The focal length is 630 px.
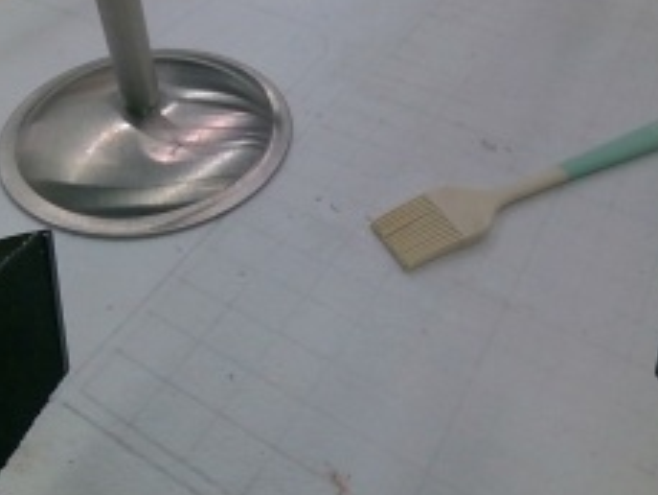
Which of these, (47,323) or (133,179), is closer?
(47,323)

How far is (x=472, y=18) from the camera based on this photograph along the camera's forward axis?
402 millimetres

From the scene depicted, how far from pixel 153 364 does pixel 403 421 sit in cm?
9.4

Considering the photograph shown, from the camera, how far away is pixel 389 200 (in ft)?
0.96

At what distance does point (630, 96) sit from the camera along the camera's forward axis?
1.159ft

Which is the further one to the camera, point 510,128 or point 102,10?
point 510,128

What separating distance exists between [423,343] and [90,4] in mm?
320

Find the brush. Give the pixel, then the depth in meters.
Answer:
[492,202], 0.288 meters

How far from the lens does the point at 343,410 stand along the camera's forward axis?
0.22 metres

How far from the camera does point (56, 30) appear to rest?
37.9 cm

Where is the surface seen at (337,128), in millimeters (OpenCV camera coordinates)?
(4, -63, 326)

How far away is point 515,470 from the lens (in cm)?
21.3

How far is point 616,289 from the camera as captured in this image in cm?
26.4

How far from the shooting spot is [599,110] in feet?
1.13

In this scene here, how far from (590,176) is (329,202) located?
0.13m

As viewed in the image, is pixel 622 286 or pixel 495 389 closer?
pixel 495 389

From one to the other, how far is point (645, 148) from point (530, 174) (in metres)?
0.06

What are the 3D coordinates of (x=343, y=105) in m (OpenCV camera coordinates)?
(0.008, -0.078, 0.338)
